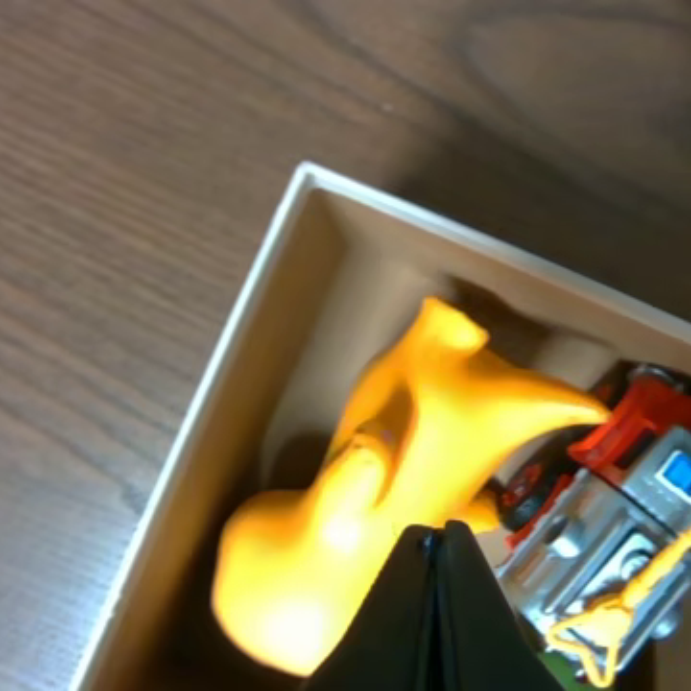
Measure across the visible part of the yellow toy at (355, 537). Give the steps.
Physical size ~ 12.8 cm
Endpoints: (250, 656), (509, 365)
Apparent size = sqrt((509 - 250)**2 + (656 - 365)**2) = 390 px
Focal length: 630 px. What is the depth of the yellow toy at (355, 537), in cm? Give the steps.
Depth = focal length * physical size / apparent size = 630 * 12.8 / 390 = 20.7 cm
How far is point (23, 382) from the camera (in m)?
0.262
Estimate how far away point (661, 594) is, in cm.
19.1
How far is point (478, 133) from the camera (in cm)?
27.4
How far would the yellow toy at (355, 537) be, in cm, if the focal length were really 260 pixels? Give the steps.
Depth = focal length * physical size / apparent size = 260 * 12.8 / 390 = 8.5 cm
